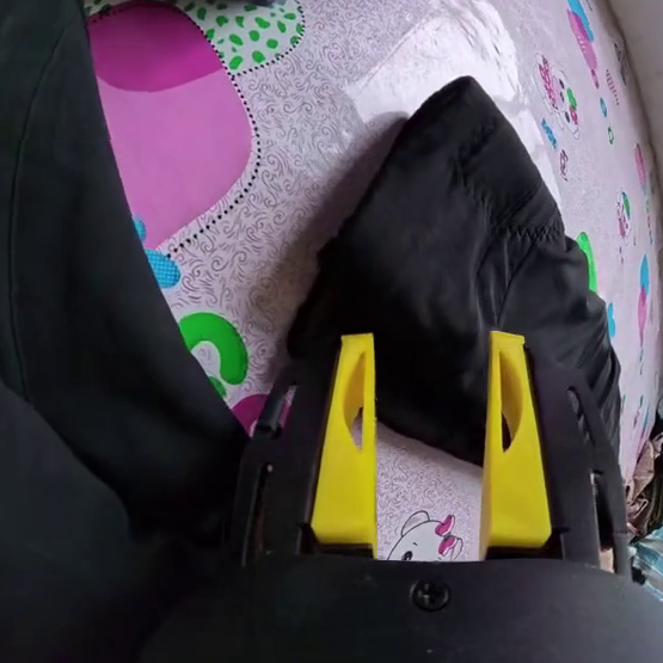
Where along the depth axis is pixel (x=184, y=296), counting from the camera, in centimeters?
Close to 18.0 cm.
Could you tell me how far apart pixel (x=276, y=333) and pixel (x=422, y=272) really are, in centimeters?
Estimated: 9.4 cm.
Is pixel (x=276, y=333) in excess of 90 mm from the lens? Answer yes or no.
yes
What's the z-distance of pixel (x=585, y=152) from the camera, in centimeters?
About 43.7 cm.
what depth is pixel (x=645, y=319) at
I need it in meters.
Looks like 0.802 m.
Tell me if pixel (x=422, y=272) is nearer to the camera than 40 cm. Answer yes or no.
yes
